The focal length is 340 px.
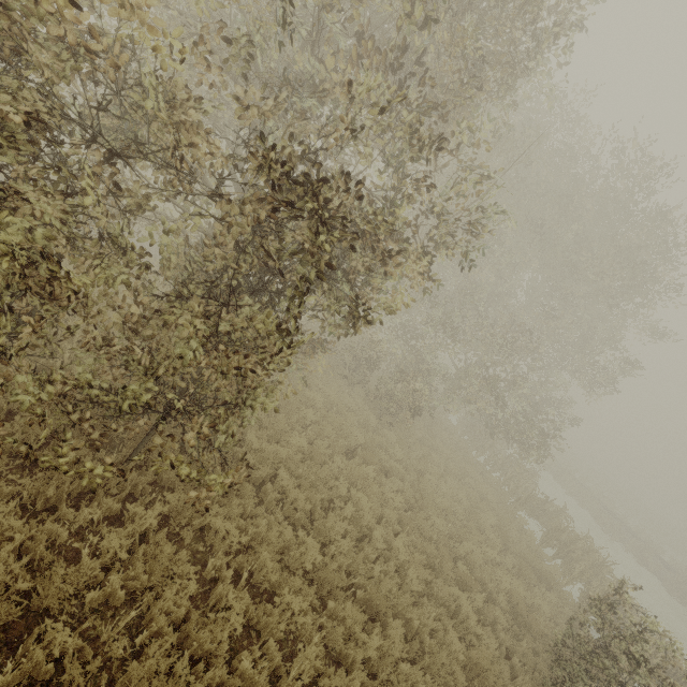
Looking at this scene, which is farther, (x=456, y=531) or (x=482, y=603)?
(x=456, y=531)

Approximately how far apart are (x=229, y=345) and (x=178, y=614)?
11.4 feet

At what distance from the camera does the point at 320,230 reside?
3.34 m

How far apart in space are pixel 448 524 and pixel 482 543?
168 cm

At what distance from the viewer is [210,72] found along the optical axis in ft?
12.3

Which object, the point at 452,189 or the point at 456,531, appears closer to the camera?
the point at 452,189

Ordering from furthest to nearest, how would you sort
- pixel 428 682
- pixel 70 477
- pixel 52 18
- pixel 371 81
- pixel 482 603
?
1. pixel 482 603
2. pixel 428 682
3. pixel 70 477
4. pixel 371 81
5. pixel 52 18

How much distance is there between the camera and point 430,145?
3973 mm

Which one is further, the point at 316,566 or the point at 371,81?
the point at 316,566

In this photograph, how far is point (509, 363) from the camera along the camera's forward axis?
52.6ft

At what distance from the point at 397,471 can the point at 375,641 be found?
577 cm

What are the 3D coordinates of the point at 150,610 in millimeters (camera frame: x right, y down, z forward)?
(-2391, 3309, 4262)

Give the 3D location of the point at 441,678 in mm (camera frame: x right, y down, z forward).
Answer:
(1710, 5840, 5980)

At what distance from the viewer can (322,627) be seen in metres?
5.71

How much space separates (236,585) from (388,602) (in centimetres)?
301

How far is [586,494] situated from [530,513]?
658 inches

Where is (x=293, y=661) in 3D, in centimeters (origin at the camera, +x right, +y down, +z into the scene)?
(-73, 465, 502)

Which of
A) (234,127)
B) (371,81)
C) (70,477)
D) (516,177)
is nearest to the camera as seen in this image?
(371,81)

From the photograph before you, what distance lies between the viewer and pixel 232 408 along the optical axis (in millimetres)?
5195

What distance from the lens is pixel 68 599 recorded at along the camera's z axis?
401cm

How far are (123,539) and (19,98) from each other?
4.79m

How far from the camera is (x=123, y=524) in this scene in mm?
5043

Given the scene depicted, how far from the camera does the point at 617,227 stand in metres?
15.8
